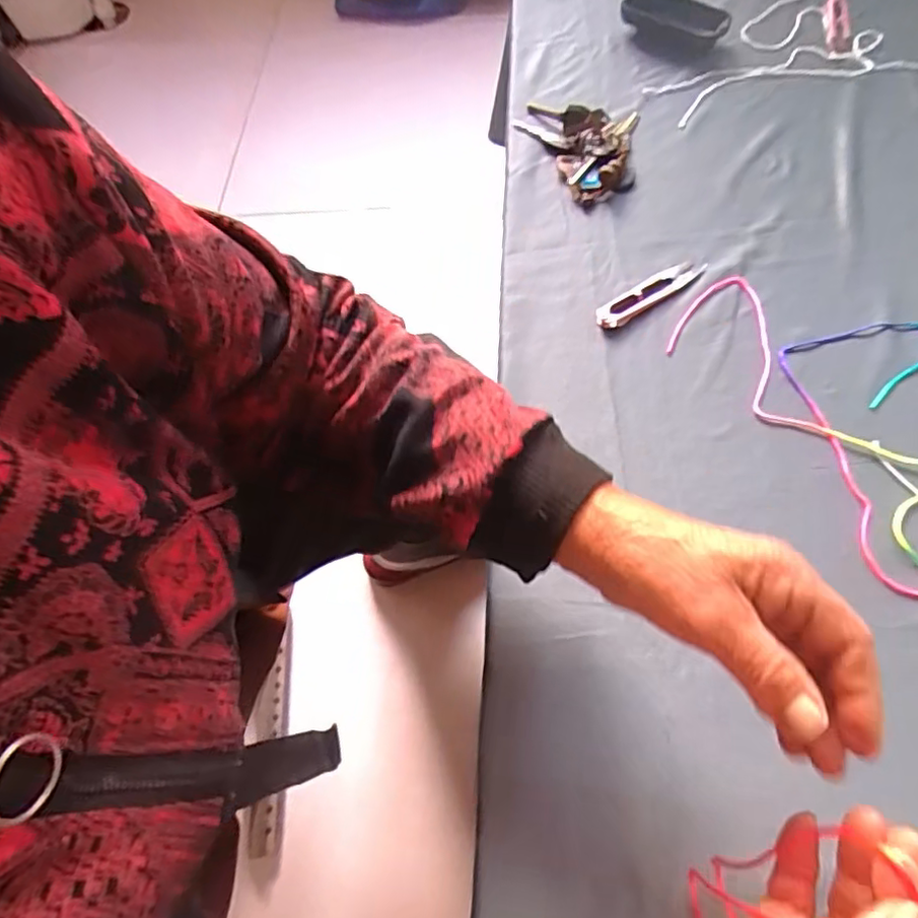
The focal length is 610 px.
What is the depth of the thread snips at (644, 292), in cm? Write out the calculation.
Opposite edges: (600, 327), (704, 265)
Physical span ~ 9.8 cm
Span in the image = sqrt((704 - 600)**2 + (327 - 265)**2) = 121 px
Distance from the camera = focal length * physical span / span in the image = 610 * 9.8 / 121 = 49.4 cm
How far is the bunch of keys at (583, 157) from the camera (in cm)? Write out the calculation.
Opposite edges: (512, 122), (638, 121)
Physical span ~ 11.7 cm
Span in the image = sqrt((638 - 512)**2 + (122 - 121)**2) = 126 px
Distance from the camera = focal length * physical span / span in the image = 610 * 11.7 / 126 = 56.6 cm
